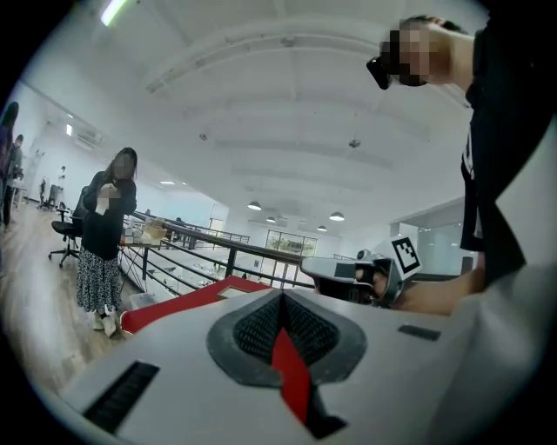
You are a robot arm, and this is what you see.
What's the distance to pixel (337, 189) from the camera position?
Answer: 173.3 inches
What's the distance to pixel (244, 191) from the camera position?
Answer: 240.4 inches
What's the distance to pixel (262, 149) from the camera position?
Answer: 138.6 inches
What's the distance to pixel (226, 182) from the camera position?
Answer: 196.2 inches
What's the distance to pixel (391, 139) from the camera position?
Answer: 79.9 inches
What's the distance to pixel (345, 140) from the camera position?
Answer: 100.6 inches
